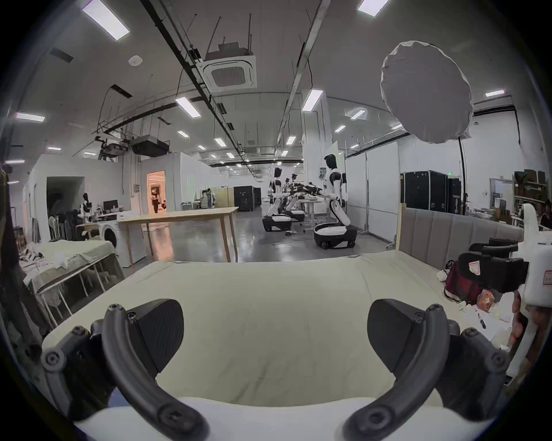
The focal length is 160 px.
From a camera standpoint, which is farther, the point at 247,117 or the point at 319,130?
the point at 247,117

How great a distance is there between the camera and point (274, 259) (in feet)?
7.566

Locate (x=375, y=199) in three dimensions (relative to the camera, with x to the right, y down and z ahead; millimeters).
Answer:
(1971, -435, 2875)

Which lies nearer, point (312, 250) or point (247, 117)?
point (312, 250)

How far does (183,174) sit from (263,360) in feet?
24.754

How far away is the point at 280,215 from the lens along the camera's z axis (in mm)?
4154

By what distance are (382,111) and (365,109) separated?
914 mm

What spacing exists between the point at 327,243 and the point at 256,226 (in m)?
2.640

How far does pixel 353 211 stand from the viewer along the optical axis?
3.769m

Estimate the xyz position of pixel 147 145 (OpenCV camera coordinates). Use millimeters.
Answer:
(-4998, -2933, 4604)

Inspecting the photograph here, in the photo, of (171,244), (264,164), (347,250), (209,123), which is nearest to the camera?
(347,250)

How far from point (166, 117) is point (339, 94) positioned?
311.81 inches

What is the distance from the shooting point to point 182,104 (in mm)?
2991

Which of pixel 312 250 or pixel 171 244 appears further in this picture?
pixel 171 244

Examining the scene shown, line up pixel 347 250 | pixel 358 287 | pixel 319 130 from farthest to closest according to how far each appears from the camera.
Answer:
pixel 319 130
pixel 347 250
pixel 358 287

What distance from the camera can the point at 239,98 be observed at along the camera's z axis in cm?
536.8

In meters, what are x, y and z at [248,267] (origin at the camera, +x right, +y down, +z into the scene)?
(-0.177, 0.299, 1.015)

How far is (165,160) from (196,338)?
7743mm

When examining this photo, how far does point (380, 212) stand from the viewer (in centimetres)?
273.8

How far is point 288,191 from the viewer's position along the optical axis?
394.2 cm

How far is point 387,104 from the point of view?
3.234 ft

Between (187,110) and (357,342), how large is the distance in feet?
17.143

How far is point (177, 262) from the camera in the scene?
1.073 meters
